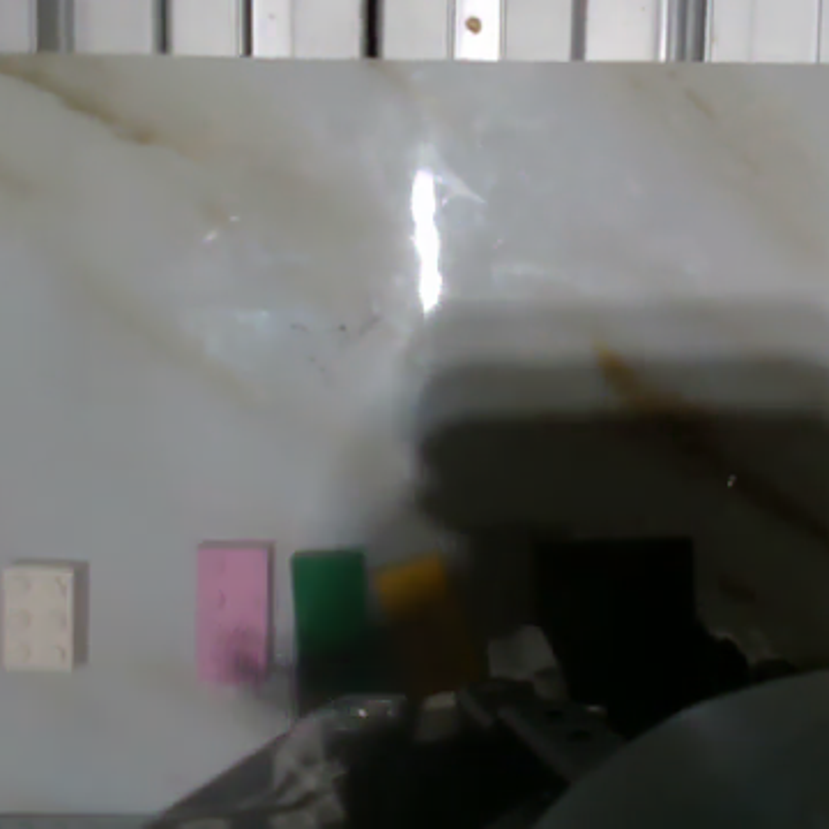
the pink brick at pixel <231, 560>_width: 1.6 centimetres
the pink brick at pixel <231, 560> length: 3.3 centimetres
